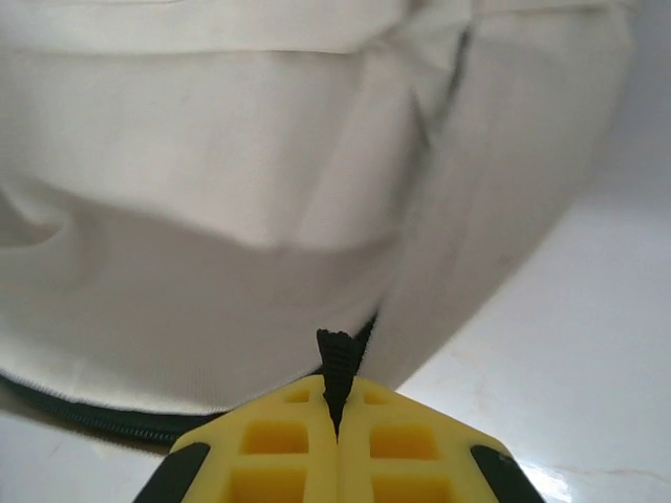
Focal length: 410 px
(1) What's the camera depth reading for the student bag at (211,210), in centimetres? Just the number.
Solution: 21.5
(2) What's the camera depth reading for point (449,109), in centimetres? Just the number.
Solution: 17.4
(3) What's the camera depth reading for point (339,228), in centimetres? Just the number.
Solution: 19.4
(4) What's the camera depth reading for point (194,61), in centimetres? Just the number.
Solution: 20.1
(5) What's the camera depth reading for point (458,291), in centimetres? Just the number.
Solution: 17.5
